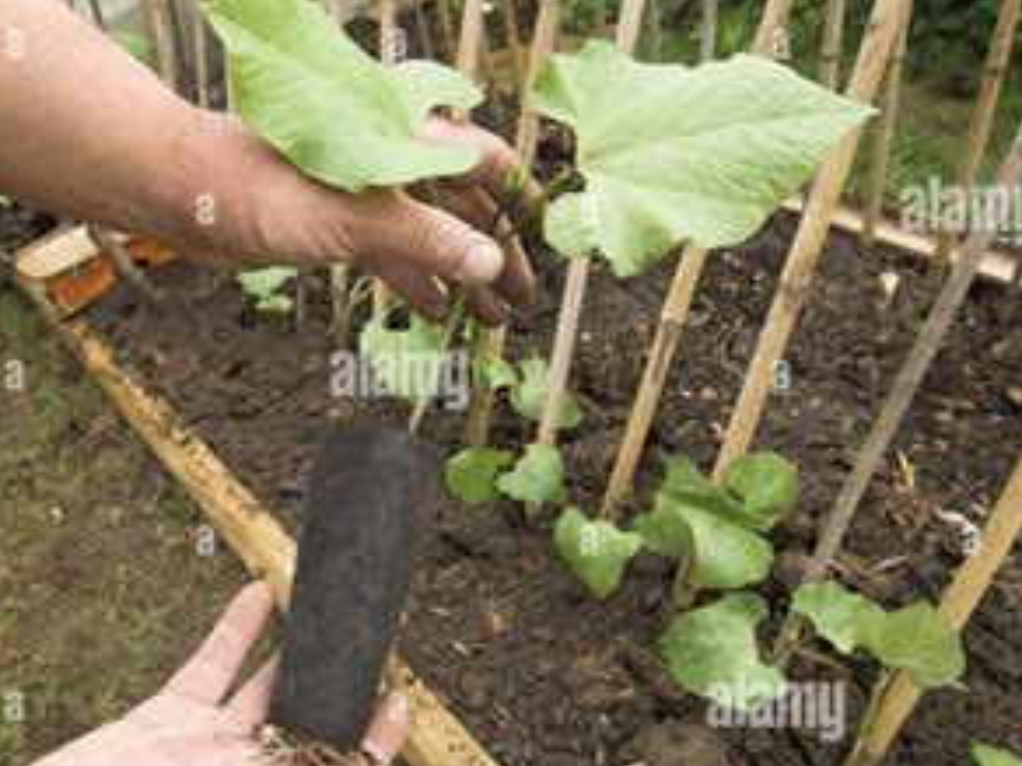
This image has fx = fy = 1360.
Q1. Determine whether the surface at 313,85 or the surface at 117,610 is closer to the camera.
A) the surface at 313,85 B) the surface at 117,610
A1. A

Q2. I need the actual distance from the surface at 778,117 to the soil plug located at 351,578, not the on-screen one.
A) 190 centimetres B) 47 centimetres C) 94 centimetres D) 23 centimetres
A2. D

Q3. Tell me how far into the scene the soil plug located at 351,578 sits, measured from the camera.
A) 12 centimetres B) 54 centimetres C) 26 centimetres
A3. B

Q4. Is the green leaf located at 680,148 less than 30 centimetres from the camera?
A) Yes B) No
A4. B

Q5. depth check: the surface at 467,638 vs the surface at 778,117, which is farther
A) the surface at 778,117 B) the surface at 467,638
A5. B

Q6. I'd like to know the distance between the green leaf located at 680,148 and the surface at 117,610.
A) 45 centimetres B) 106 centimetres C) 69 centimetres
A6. A

